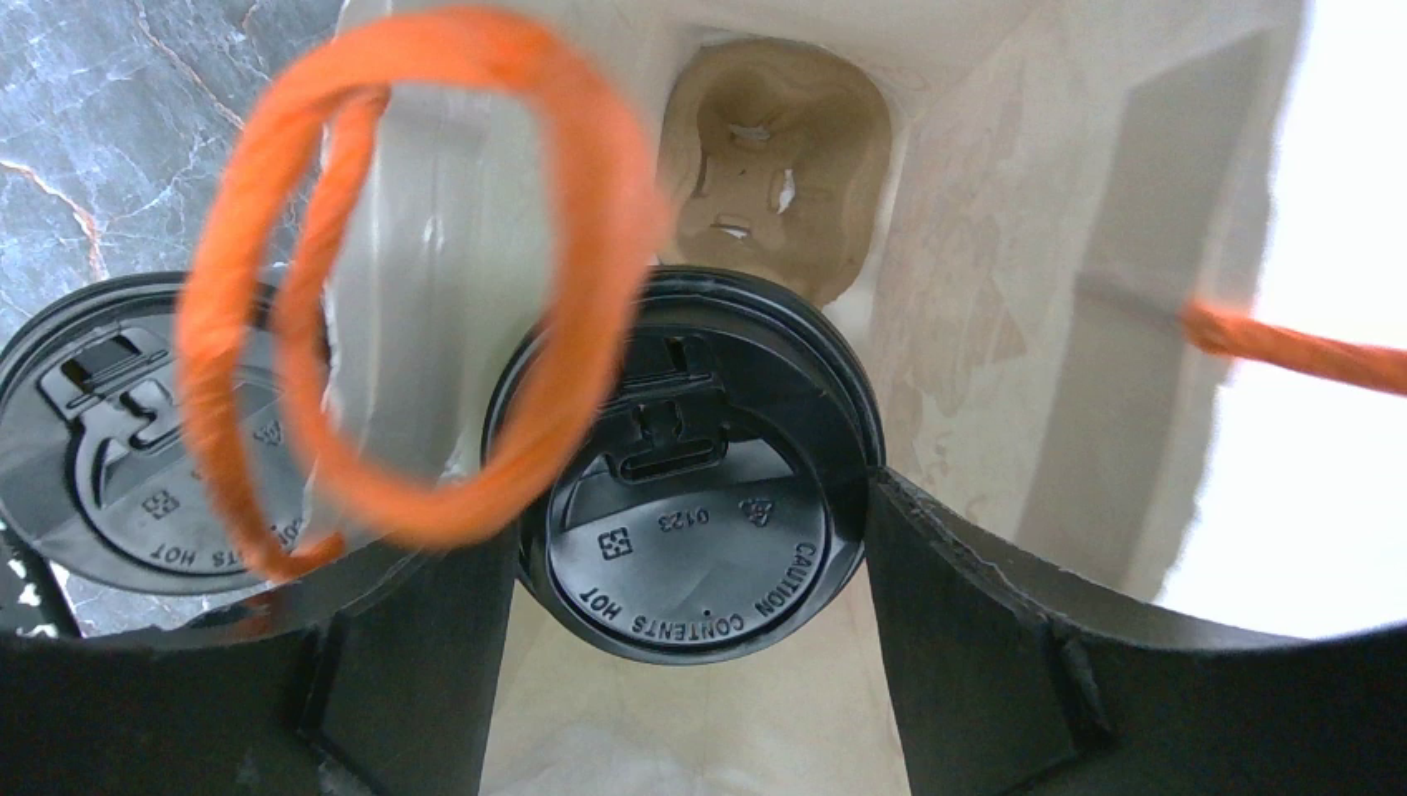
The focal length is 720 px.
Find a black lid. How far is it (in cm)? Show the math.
Pixel: (691, 531)
Edge pixels: (626, 656), (815, 312)
Size in the image = √((815 − 626)² + (656 − 312)²) = 393 px
Real size ≈ 8.2 cm
Distance = focal length × real size / size in the image = 720 × 8.2 / 393 = 15.0 cm
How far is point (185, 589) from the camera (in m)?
0.189
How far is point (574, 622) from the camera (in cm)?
14.7
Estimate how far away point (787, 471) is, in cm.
14.3
